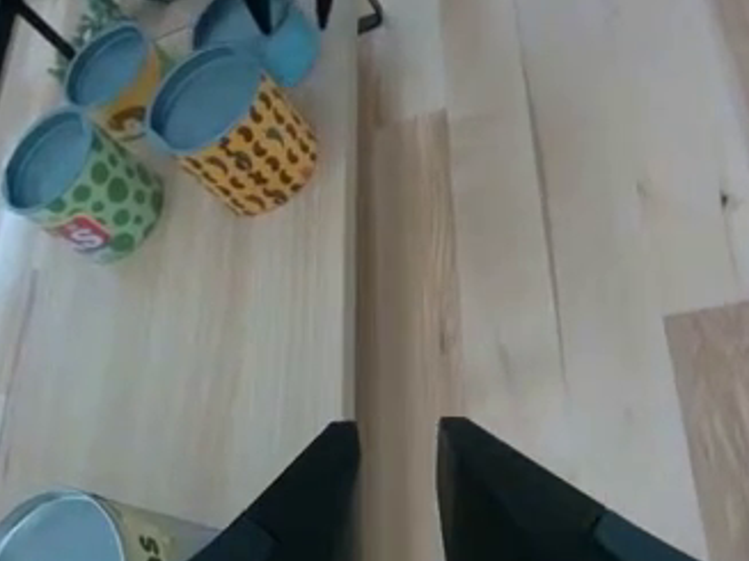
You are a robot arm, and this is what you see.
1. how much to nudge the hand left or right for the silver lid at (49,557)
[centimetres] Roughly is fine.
10cm left
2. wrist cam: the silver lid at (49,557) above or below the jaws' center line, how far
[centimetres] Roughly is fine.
9cm down
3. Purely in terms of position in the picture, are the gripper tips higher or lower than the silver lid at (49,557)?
higher
